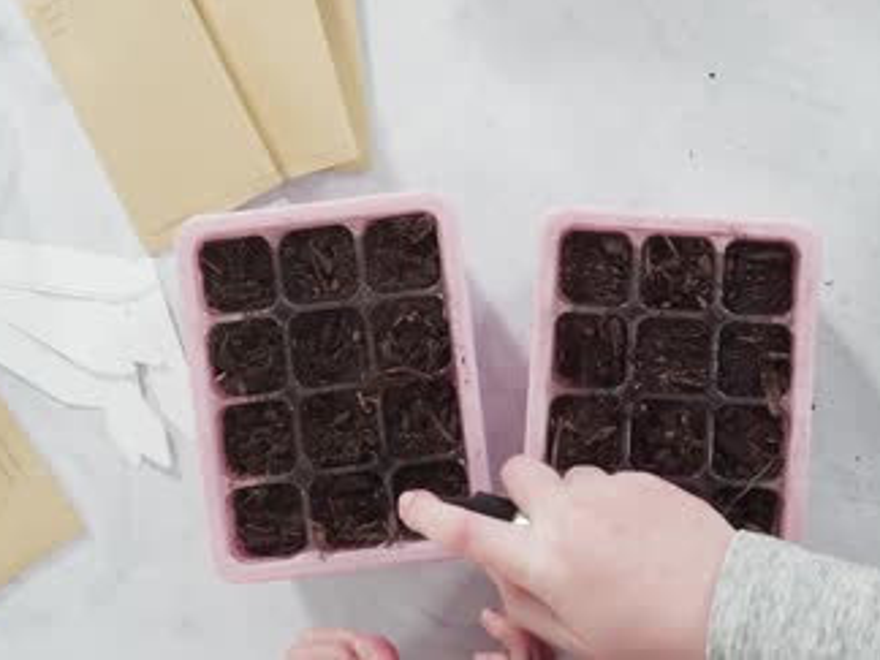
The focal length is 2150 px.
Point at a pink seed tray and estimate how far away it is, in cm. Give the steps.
Location: (330, 381)
Endpoints: (319, 574), (338, 202)
Size in pixels = √((338 - 319)² + (574 - 202)²) = 372 px
Real size ≈ 16.9 cm
Distance = focal length · real size / size in pixels = 2150 · 16.9 / 372 = 97.7 cm
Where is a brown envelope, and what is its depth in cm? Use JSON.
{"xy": [150, 88], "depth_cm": 103.7}
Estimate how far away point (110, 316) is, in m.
1.05
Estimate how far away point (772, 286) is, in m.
0.97
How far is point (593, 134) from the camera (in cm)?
104.1
